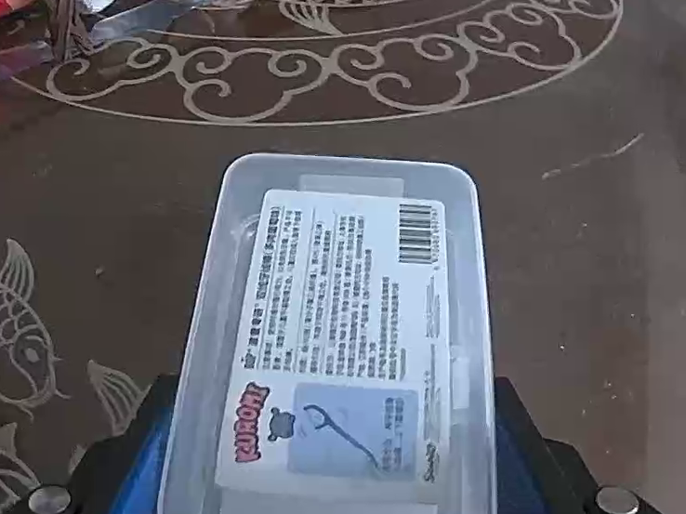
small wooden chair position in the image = not visible
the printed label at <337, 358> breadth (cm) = 3.8
